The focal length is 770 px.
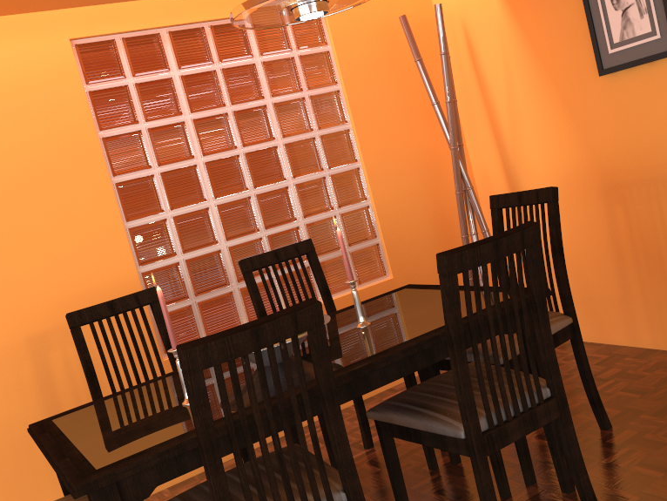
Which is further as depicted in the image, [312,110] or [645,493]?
[312,110]

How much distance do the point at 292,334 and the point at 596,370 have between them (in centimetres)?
193

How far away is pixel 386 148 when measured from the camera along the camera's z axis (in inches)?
138

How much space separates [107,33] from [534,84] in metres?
1.72

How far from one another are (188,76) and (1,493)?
1669mm

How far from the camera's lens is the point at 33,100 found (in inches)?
111

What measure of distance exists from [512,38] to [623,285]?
1137mm

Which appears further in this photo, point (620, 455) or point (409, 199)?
point (409, 199)

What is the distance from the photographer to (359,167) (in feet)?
11.3

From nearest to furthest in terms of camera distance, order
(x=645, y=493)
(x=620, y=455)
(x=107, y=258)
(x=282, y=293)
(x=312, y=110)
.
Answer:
1. (x=645, y=493)
2. (x=620, y=455)
3. (x=282, y=293)
4. (x=107, y=258)
5. (x=312, y=110)

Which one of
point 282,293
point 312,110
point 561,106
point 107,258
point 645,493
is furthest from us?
point 312,110

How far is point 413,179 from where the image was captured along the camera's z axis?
3.56 m

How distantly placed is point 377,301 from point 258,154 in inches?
41.1

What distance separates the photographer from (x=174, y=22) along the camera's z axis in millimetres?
3059

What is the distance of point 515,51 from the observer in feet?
10.7

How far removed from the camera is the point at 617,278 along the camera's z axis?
10.2 feet

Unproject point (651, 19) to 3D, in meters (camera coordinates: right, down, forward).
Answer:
(1.11, -0.80, 2.62)

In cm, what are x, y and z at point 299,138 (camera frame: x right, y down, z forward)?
(-14, -48, 333)

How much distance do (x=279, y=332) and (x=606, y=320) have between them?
2.21 m

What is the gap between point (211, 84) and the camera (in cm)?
314

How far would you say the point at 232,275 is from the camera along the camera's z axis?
10.4 feet

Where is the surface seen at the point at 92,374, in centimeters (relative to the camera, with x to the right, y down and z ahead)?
(-72, 37, 238)

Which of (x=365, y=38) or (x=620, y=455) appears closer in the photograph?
(x=620, y=455)
